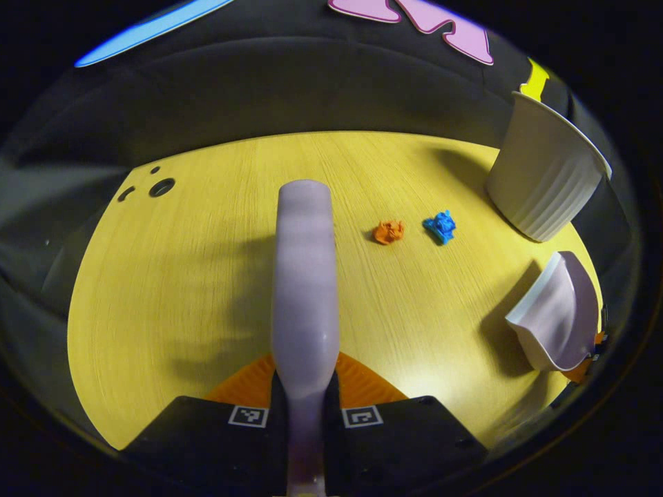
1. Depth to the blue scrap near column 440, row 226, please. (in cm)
Estimated at 25.0 centimetres.
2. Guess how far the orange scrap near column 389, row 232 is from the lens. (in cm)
About 23.6 centimetres from the camera.
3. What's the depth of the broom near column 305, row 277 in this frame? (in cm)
The broom near column 305, row 277 sits about 11.5 centimetres away.
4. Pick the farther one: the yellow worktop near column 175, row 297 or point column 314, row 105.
Point column 314, row 105 is the farther one.
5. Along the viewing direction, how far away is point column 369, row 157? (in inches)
It's 14.1 inches away.
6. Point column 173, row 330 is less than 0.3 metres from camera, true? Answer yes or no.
Yes.
